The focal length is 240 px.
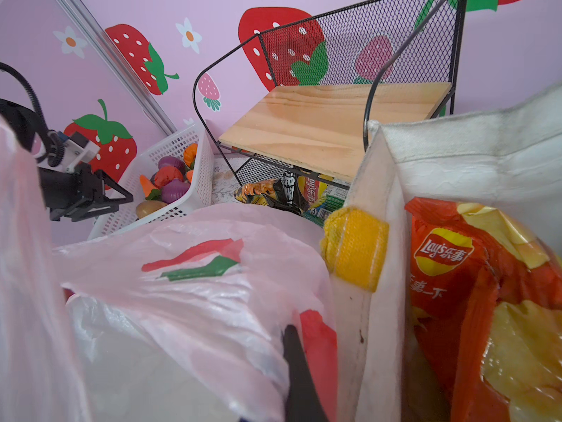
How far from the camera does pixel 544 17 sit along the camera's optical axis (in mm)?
273

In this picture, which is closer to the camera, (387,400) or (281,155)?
(387,400)

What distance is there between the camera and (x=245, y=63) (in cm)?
50.2

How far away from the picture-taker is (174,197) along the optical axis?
1.851 feet

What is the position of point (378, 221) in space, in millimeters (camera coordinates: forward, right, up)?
(134, 55, -5)

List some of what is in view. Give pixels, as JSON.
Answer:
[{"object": "pink bag", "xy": [188, 292]}]

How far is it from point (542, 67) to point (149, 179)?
847mm

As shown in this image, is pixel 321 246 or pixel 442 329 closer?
pixel 321 246

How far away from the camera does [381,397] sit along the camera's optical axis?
109 mm

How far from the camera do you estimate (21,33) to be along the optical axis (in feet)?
1.680

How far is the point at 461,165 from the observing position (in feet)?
0.482

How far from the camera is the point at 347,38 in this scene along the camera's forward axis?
1.255ft

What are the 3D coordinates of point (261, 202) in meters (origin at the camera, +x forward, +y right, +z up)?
(0.387, -0.032, 0.013)

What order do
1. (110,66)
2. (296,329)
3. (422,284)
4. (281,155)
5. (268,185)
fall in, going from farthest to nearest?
(110,66) → (268,185) → (281,155) → (422,284) → (296,329)

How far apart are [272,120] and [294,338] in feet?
1.039

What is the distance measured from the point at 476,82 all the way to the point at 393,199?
0.343 meters

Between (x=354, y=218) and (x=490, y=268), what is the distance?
0.316 ft

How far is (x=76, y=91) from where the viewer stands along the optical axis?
595 mm
